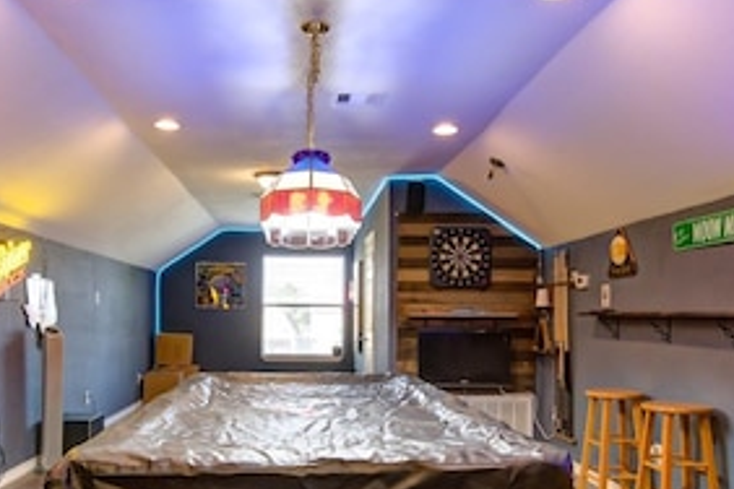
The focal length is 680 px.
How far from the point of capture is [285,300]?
10.1 m

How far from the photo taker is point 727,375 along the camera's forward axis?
152 inches

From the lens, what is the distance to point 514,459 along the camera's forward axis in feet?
6.68

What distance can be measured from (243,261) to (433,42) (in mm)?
7011

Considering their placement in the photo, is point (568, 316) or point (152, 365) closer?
point (568, 316)

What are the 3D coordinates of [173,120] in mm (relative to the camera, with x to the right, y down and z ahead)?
(-1328, -810, 4598)

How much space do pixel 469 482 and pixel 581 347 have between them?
4.01 meters

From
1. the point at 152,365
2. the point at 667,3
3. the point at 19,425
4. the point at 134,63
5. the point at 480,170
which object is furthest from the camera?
the point at 152,365

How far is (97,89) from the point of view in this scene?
12.8 feet

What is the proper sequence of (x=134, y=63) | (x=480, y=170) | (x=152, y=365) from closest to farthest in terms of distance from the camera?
(x=134, y=63), (x=480, y=170), (x=152, y=365)

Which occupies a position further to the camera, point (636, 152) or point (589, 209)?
point (589, 209)

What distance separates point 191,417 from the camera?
288 centimetres

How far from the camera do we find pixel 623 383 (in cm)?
498

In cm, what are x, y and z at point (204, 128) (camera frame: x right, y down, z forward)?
(-117, -79, 482)

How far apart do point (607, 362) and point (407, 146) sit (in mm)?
2226

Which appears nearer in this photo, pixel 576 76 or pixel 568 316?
pixel 576 76

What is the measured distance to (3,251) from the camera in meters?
4.54

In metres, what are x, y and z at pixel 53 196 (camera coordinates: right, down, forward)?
(-2.37, -0.34, 4.96)

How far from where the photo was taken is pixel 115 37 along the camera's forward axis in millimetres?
3231

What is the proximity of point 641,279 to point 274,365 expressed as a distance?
20.6ft

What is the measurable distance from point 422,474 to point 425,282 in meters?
4.74

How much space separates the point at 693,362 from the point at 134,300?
21.8 ft

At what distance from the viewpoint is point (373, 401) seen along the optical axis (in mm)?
3616
